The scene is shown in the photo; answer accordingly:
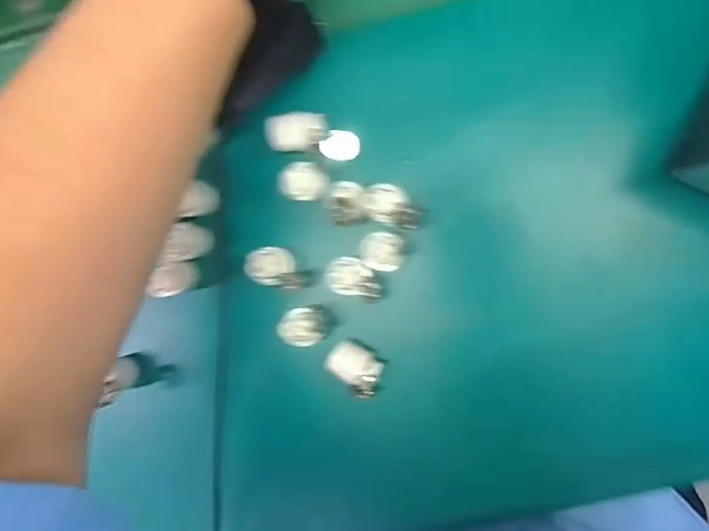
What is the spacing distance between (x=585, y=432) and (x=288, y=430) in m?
0.23

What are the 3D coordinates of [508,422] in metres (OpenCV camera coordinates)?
(0.126, 0.128, 0.437)

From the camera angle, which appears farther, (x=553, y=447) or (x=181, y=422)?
(x=553, y=447)

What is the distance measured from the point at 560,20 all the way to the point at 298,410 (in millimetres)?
315

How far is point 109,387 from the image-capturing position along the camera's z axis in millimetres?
320

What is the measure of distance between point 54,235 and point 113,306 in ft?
0.13

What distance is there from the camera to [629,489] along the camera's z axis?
40.8cm

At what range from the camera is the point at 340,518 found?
0.40m

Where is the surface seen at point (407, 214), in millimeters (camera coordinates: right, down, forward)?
(29, -27, 289)

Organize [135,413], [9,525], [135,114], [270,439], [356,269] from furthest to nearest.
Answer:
[270,439] → [135,413] → [356,269] → [135,114] → [9,525]

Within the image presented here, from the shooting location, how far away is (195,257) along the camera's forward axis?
0.33 m

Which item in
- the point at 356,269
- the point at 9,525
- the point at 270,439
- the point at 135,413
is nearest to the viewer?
the point at 9,525

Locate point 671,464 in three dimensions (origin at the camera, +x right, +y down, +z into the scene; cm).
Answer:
(24.1, 15.1, 39.4)

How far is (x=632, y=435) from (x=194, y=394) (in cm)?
32.6

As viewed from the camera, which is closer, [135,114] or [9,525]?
[9,525]

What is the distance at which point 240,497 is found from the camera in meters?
0.37

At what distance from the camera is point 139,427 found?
13.68 inches

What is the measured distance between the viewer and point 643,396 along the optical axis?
408 millimetres

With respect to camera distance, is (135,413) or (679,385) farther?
(679,385)

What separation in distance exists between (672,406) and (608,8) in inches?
11.43

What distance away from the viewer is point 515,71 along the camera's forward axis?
363 millimetres

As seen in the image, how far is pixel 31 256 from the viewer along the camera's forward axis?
0.21 m

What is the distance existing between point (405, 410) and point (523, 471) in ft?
0.36
